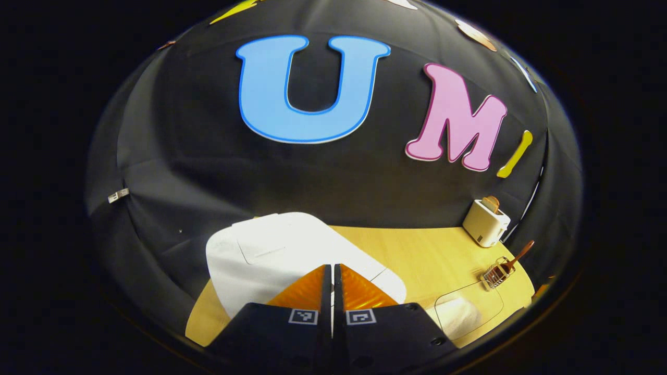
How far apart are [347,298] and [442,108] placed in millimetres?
441

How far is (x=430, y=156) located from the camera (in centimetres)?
37.7

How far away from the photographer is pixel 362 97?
0.289 m

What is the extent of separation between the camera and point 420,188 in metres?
0.454

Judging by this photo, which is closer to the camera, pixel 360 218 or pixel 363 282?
pixel 363 282

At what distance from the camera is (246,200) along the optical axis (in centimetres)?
47.8

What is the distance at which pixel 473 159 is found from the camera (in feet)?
1.213

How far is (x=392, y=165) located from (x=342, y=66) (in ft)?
0.957

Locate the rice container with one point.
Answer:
[466, 312]

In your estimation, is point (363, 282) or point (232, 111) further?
point (232, 111)

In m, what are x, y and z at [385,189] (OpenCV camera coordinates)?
(0.146, -0.009, 0.456)

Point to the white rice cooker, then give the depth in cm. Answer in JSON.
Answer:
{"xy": [271, 255], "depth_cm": 21.4}

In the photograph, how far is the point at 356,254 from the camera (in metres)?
0.241

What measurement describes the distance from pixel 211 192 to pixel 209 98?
344 millimetres

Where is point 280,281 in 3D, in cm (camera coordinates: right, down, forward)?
(-6.8, 12.8, 17.6)

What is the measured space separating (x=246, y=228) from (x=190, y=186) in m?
0.368

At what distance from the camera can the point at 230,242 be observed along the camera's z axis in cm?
22.0

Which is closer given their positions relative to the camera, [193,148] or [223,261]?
[223,261]

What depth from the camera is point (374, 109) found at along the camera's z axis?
30.7 centimetres
